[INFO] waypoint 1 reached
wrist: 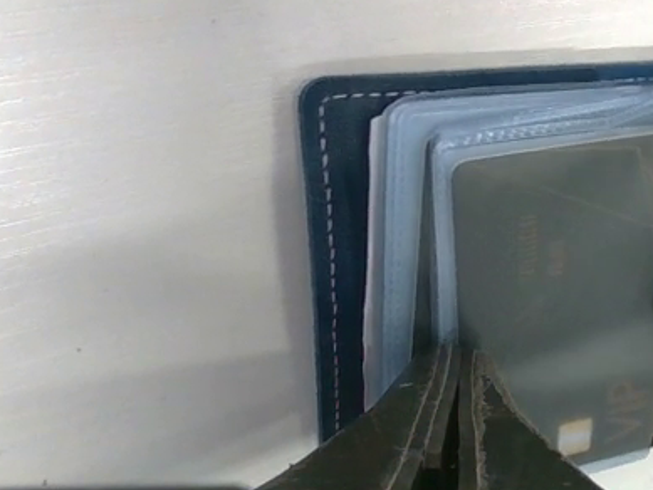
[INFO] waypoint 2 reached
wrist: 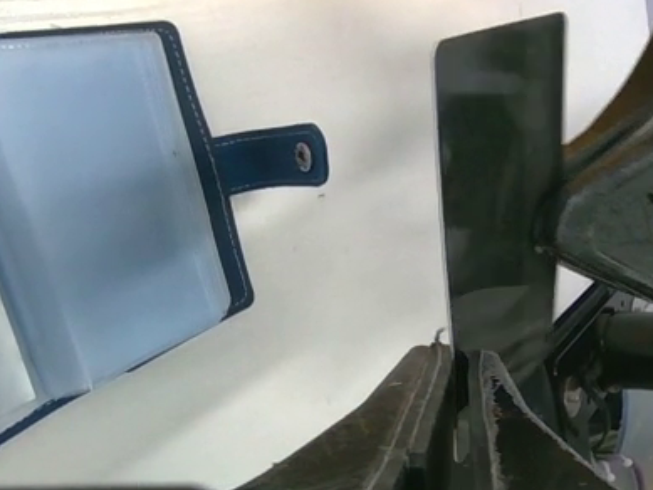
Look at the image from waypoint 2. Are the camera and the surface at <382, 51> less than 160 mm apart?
no
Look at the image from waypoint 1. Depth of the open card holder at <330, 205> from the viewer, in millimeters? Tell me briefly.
Maybe 139 mm.
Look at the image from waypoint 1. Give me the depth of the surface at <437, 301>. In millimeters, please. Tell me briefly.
Approximately 141 mm.
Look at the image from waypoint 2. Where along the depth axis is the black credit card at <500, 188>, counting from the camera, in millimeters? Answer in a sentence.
It's about 149 mm away.
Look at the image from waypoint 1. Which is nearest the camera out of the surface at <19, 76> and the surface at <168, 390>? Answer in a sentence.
The surface at <19, 76> is nearer.
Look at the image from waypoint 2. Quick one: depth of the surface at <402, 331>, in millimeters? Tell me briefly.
Roughly 360 mm from the viewpoint.
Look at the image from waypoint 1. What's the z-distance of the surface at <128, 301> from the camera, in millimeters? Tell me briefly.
Close to 137 mm.
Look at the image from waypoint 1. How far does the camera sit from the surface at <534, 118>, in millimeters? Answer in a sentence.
The camera is 136 mm from the surface at <534, 118>.
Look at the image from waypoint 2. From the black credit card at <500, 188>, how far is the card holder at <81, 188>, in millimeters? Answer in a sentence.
It's about 131 mm.
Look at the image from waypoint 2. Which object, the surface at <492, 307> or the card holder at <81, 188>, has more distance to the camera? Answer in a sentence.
It's the card holder at <81, 188>.
